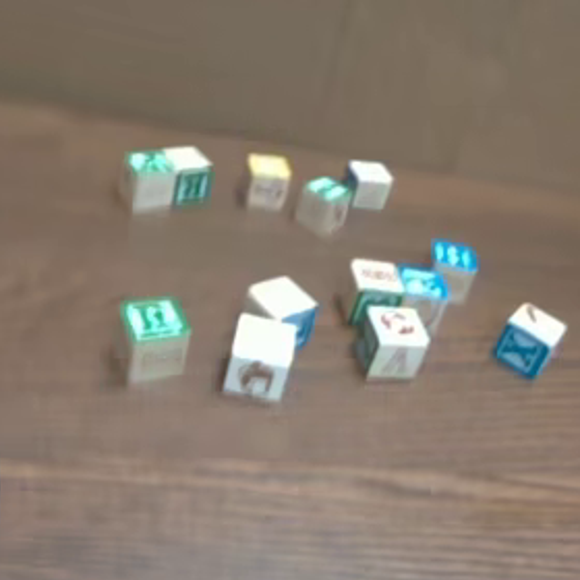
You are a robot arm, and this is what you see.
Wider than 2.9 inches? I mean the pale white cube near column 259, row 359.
no
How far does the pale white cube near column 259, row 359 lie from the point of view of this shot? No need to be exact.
13 inches
